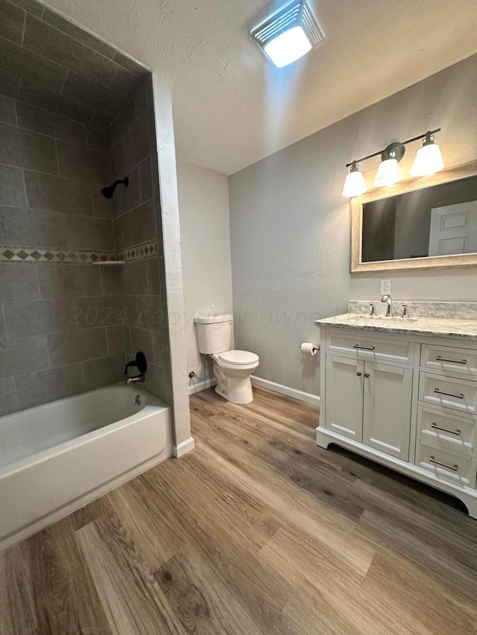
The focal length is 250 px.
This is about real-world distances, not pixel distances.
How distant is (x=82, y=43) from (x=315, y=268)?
6.30ft

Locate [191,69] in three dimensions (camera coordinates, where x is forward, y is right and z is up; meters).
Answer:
(1.38, -0.27, 1.39)

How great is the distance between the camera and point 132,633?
815mm

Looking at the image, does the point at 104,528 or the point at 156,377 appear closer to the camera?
the point at 104,528

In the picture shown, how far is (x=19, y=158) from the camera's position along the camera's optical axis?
60.8 inches

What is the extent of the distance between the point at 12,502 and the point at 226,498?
98cm

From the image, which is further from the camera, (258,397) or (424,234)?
(258,397)

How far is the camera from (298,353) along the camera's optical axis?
2318 millimetres

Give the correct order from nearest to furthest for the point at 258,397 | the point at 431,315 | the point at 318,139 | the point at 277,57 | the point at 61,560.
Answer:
the point at 61,560, the point at 277,57, the point at 431,315, the point at 318,139, the point at 258,397

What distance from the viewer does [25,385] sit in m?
1.65

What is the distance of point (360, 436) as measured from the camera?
1.51m

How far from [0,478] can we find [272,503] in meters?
1.25

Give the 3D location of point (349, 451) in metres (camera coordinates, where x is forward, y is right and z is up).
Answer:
(1.66, 0.75, -0.91)

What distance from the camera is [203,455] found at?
5.43ft

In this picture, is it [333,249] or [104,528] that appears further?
[333,249]

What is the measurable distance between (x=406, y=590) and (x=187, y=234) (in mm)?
2623

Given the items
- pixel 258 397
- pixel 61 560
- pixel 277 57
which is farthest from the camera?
pixel 258 397

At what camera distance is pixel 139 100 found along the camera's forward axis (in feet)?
5.00

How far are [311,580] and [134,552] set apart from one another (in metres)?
0.74

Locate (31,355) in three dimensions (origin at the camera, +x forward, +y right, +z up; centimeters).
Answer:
(166, -140, -26)

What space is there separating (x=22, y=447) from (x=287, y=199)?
2731 millimetres

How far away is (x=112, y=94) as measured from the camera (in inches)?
61.0

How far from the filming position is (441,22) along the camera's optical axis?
115 centimetres
